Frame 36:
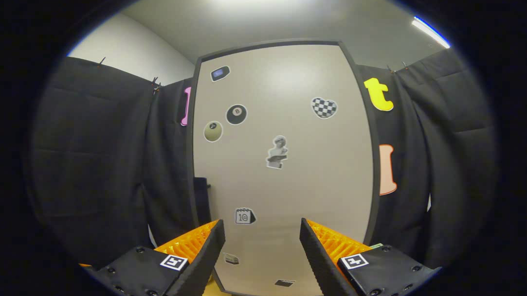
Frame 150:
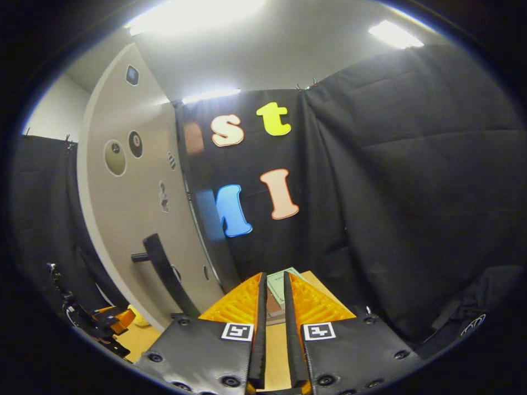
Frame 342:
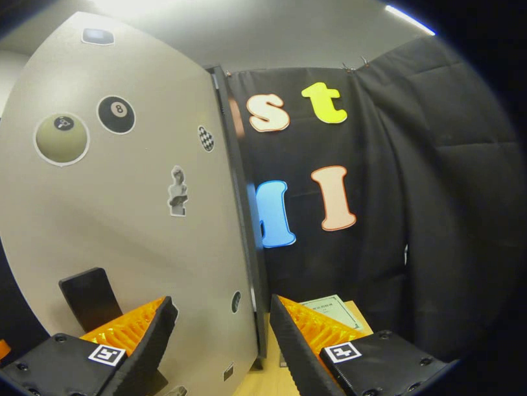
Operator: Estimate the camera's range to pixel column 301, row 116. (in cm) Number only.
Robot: 94.7
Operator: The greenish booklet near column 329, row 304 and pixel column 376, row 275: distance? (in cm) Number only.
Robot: 35.2
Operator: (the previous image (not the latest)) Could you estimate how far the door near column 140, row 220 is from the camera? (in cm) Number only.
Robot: 17.6
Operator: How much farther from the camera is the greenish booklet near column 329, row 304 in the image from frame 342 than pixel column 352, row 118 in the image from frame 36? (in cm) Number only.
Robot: 40.3
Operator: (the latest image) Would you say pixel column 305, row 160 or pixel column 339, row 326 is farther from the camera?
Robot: pixel column 305, row 160
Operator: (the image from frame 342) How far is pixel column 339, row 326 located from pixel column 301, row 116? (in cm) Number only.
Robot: 102.0
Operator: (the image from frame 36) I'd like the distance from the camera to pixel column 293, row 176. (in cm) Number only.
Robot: 26.9
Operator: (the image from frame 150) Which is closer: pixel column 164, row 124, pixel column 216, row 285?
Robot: pixel column 164, row 124
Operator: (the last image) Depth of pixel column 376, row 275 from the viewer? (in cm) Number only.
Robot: 83.3
